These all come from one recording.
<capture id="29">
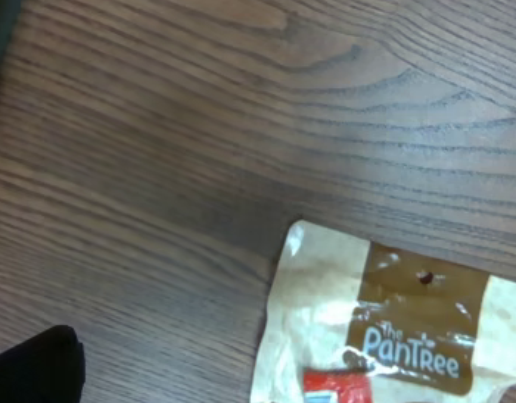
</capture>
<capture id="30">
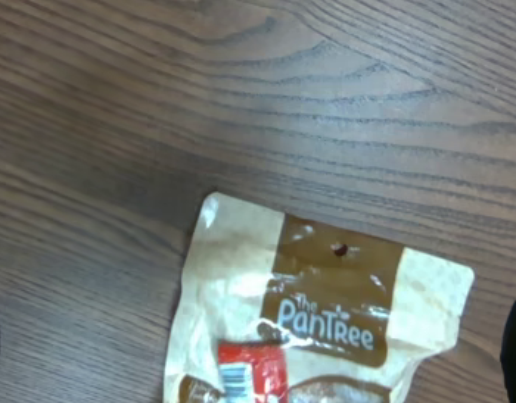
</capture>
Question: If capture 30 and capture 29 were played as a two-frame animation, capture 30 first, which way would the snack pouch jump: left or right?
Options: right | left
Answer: right

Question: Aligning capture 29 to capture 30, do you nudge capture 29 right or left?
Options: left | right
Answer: left

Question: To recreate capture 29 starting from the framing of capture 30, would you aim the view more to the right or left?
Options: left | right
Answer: left

